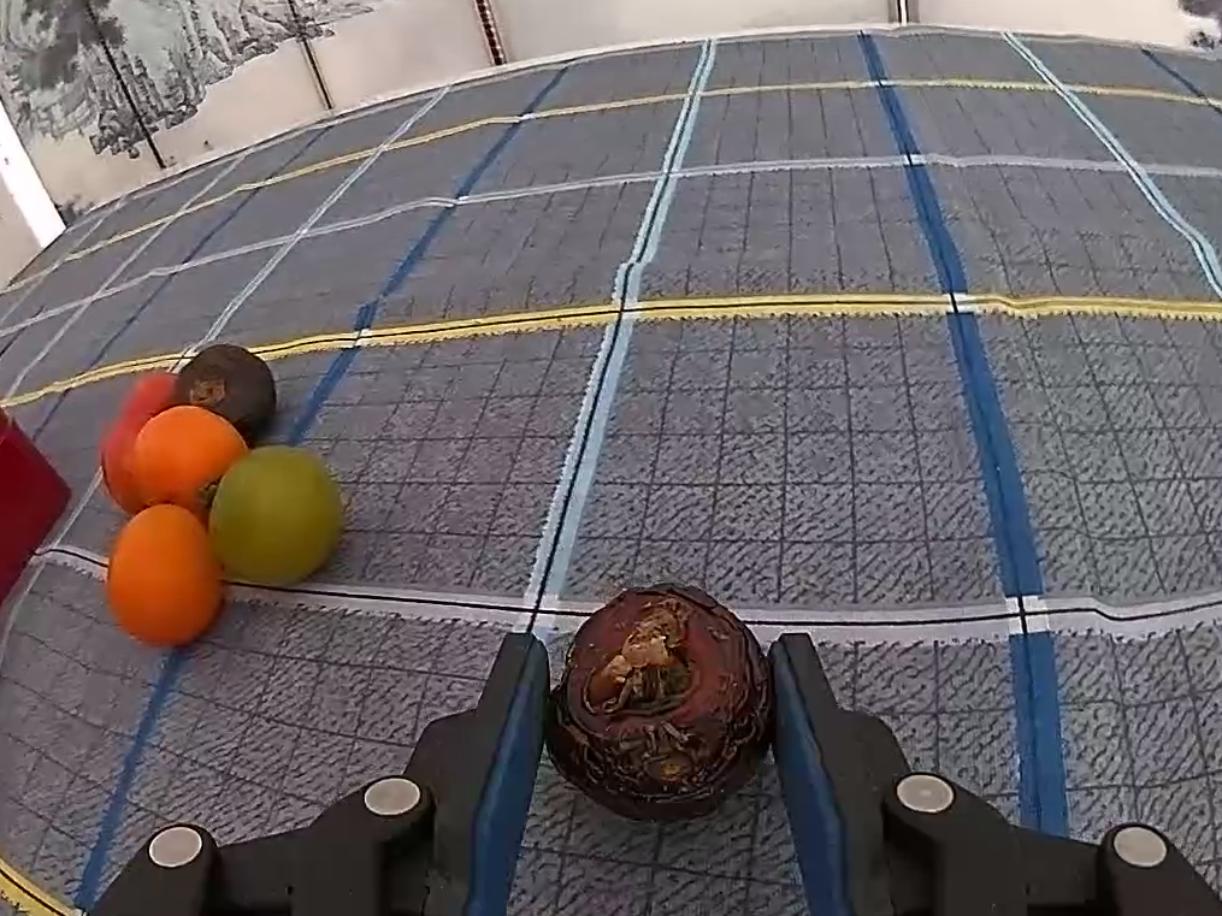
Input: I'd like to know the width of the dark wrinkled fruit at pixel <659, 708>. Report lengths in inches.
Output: 1.4 in wide.
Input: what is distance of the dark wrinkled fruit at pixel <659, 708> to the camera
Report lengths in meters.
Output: Roughly 0.104 m from the viewpoint.
